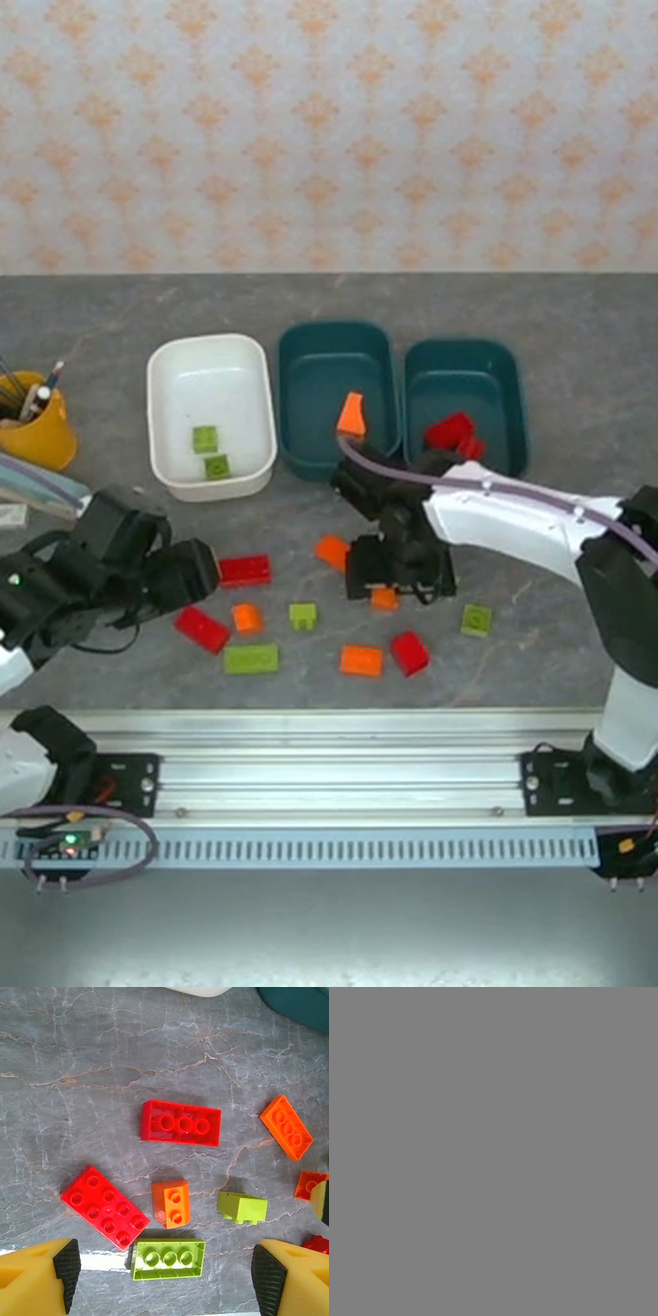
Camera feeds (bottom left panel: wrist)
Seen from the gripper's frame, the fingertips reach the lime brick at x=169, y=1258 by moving 0.3 cm right, 11.2 cm down and 10.0 cm forward.
